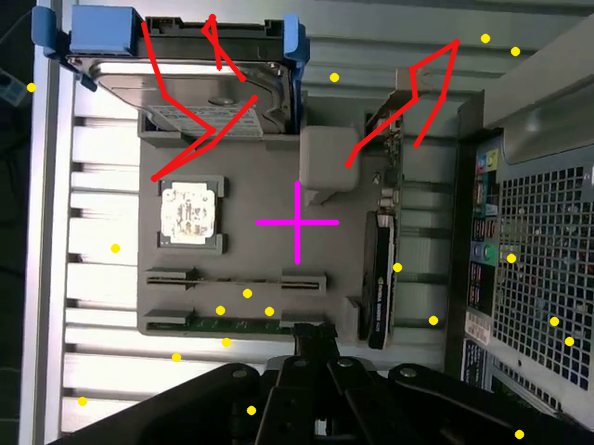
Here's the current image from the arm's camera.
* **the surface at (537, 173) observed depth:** 21.9 cm
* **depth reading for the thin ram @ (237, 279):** 30.6 cm
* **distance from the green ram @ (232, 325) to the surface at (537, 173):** 23.7 cm
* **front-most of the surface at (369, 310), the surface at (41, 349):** the surface at (369, 310)
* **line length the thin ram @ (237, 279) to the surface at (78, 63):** 19.1 cm
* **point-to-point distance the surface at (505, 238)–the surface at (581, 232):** 6.7 cm
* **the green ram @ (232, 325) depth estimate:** 29.1 cm
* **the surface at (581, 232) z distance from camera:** 18.3 cm
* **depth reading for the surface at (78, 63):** 16.3 cm
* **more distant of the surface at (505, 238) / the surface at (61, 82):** the surface at (61, 82)
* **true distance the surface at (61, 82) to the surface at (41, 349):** 23.4 cm
